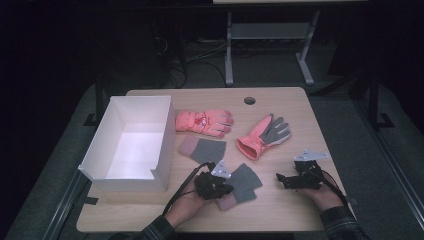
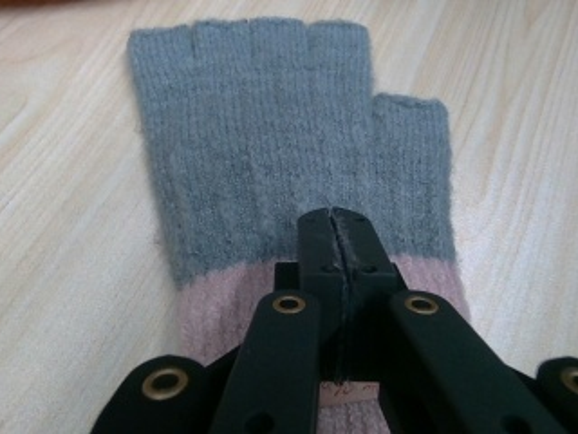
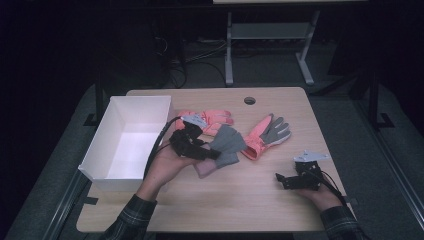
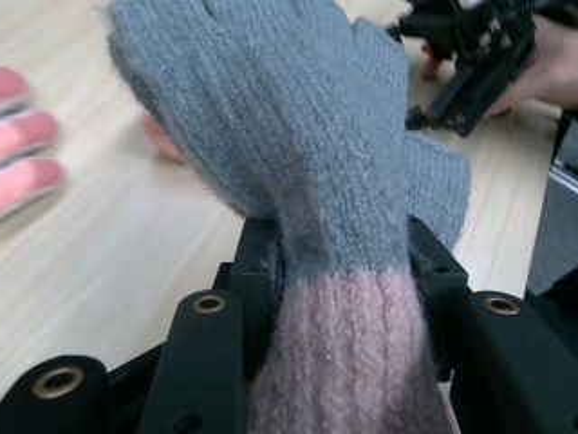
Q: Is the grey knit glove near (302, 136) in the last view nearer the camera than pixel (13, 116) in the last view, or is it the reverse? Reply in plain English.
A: The grey knit glove near (302, 136) in the last view sits closer.
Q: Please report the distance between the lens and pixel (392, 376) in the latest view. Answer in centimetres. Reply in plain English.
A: It's 7.0 cm away.
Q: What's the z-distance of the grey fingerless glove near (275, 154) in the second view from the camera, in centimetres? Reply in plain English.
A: Around 13.6 cm.
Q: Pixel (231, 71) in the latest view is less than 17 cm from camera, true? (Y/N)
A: Y.
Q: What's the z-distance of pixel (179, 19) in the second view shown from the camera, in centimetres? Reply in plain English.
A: 16.1 cm.
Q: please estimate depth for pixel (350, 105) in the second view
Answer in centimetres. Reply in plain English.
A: Close to 14.7 cm.
